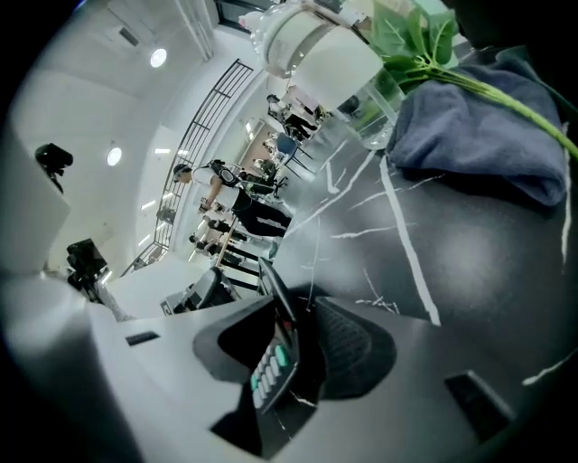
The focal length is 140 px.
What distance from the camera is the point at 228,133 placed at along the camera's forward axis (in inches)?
143.59

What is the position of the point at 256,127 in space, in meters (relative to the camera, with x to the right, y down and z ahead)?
(-1.264, -3.480, 3.931)

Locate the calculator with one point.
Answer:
[275, 350]

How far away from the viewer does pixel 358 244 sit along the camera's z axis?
10.9 cm

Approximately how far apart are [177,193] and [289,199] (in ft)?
13.68

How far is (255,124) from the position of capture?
384.7 cm

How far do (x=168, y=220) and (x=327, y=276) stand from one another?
5720 millimetres

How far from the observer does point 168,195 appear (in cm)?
374.8

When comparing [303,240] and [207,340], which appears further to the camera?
[303,240]

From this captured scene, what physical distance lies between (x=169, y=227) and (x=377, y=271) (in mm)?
5796

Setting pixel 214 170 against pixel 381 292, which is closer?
pixel 381 292

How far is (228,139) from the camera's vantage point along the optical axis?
377.5 cm

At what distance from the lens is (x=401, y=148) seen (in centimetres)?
8.1

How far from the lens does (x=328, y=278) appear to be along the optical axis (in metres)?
0.12

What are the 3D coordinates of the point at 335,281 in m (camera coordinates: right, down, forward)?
(0.037, 0.045, 0.113)

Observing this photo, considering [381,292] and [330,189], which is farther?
[330,189]

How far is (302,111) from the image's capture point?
10.740 feet

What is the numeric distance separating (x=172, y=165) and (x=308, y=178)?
4.72 metres
